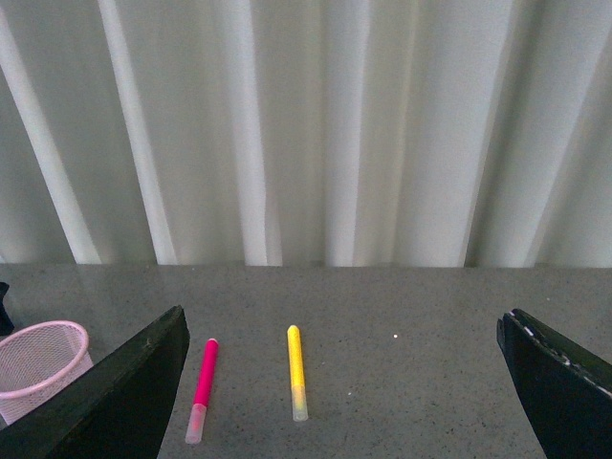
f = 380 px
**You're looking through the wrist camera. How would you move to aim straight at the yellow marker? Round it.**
The offset is 2 cm left and 28 cm down.

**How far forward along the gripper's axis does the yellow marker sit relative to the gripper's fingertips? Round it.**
22 cm forward.

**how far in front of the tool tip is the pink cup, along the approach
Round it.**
18 cm forward.

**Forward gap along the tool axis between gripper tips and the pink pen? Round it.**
The pink pen is 20 cm ahead.

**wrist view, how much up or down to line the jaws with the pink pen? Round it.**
Go 29 cm down.

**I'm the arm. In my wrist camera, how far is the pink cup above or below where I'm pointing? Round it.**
Go 24 cm down.

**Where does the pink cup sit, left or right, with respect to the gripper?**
Left, judging by the image.

